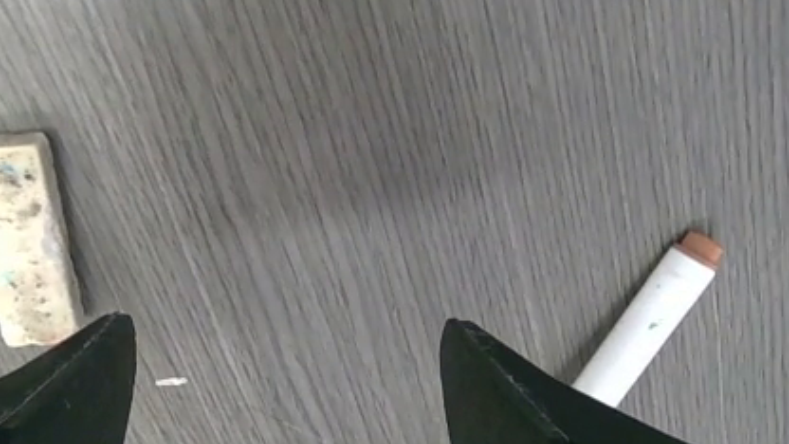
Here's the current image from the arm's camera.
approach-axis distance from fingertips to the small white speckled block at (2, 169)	4.0 cm.
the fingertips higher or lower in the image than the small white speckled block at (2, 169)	Lower.
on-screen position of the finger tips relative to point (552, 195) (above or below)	Below.
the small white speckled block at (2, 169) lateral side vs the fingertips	Left.
